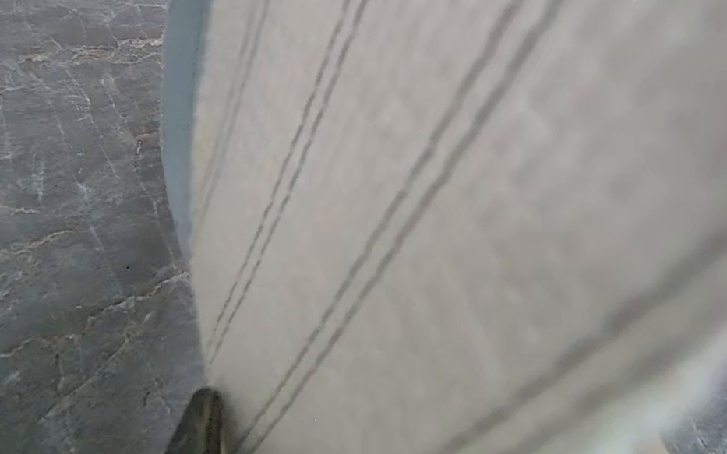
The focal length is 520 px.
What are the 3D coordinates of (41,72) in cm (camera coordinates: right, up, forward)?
(-11.0, 4.8, 15.7)

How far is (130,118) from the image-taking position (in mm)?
166

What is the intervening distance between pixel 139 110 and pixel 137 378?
0.273 ft

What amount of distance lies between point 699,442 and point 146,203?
20.1cm

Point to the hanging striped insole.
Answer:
[531, 88]

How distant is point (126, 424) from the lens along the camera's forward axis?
133mm

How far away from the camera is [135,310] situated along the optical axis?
0.14 metres

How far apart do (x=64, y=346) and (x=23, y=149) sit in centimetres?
5.9

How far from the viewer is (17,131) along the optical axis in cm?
14.6

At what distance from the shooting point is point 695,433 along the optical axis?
21.7 cm

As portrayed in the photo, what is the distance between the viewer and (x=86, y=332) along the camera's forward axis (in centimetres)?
13.6

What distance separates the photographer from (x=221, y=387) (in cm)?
9.3

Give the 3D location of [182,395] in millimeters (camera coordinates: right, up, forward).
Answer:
(-49, -41, 142)

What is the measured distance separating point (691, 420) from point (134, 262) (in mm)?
197

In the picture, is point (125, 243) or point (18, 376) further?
point (125, 243)

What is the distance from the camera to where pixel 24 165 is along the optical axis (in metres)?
0.14
